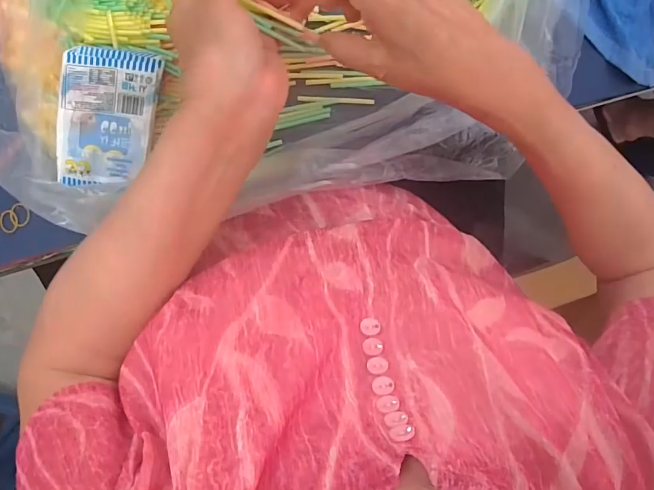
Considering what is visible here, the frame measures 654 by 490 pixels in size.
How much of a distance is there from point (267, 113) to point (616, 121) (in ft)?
2.93

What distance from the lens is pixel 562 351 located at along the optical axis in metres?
0.23

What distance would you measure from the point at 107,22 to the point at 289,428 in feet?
0.99

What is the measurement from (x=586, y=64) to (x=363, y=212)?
320 mm

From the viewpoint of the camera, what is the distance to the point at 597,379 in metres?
0.21

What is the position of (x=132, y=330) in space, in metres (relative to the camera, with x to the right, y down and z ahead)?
(-0.114, 0.053, 0.248)

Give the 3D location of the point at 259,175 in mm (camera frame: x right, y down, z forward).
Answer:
(-48, -50, 319)

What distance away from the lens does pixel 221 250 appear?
31.4cm

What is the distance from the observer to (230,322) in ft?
0.82

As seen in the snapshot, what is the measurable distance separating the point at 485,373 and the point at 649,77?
43.8cm

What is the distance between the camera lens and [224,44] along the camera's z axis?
8.80 inches

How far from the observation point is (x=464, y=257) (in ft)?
1.05

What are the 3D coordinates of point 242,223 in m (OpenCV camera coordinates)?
(-0.060, -0.015, 0.319)

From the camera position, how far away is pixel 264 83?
0.24 metres

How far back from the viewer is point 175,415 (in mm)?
186

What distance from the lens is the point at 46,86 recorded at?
28.4cm
